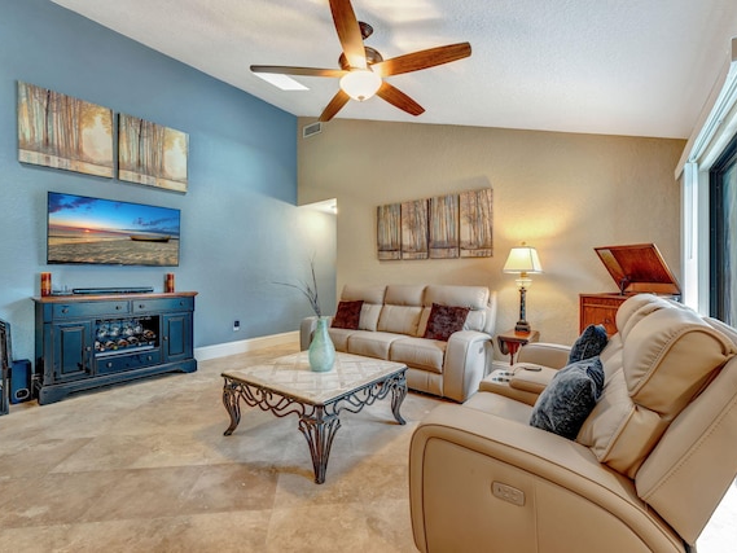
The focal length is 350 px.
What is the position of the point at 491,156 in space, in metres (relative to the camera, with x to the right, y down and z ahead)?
(1.34, -1.32, 3.85)

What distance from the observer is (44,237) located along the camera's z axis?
10.4 feet

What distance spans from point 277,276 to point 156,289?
1756mm

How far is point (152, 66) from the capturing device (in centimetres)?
393

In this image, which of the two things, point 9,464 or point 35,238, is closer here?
point 9,464

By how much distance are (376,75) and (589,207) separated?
2.38 meters

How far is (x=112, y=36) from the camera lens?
3.62 metres

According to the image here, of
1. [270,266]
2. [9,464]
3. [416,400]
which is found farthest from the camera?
[270,266]

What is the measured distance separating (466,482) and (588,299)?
2251mm

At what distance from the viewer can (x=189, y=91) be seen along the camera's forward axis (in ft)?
14.0

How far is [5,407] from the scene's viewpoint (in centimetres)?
267

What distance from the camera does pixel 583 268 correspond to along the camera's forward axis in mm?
3372

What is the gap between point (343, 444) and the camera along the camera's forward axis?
225cm

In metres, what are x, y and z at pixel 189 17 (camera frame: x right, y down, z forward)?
(-1.64, -2.37, 3.14)

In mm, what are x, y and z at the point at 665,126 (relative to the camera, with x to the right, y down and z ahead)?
(2208, -1120, 2663)

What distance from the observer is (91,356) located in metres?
3.13

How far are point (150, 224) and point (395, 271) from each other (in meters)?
2.98

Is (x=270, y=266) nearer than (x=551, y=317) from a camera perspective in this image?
No

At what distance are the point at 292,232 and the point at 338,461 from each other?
4.13 meters

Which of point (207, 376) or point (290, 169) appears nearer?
point (207, 376)

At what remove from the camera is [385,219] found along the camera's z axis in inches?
184

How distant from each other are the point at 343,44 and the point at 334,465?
2.48 metres

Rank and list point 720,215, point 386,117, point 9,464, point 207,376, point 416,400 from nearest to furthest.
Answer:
1. point 9,464
2. point 720,215
3. point 416,400
4. point 207,376
5. point 386,117
